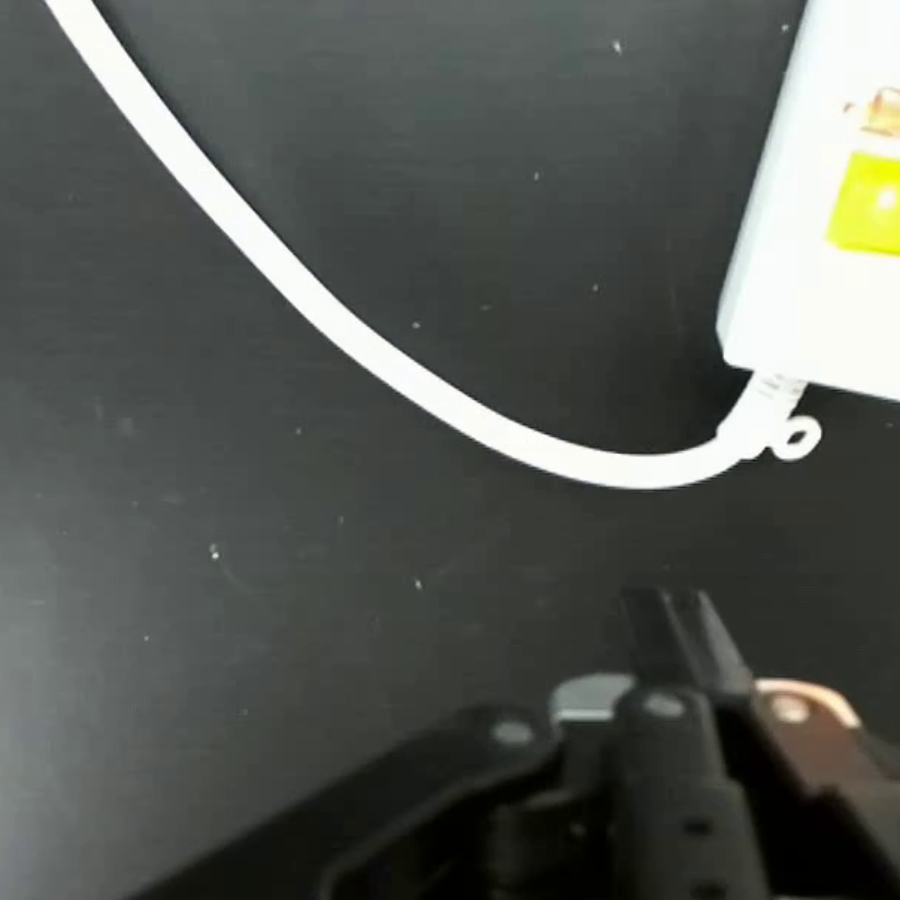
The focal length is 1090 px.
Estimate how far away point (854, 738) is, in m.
0.124
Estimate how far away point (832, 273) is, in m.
0.234
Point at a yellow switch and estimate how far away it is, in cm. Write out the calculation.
Location: (890, 199)
Edges: (879, 252), (897, 160)
Apparent span = √((897 - 879)² + (252 - 160)²) = 94 px
Actual span ≈ 1.8 cm
Depth = focal length × actual span / apparent span = 1090 × 1.8 / 94 = 20.9 cm
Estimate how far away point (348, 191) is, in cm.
28.0
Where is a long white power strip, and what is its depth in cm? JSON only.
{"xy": [770, 266], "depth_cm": 23.8}
